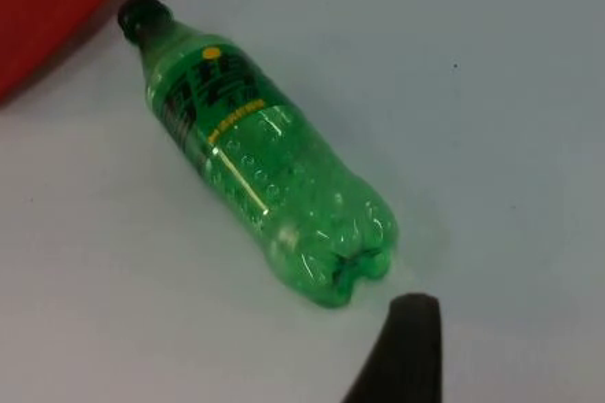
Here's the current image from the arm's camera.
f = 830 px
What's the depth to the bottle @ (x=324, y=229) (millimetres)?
about 407 millimetres
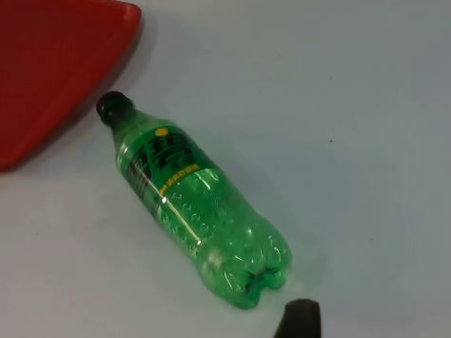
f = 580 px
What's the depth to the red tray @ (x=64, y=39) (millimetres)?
about 633 millimetres
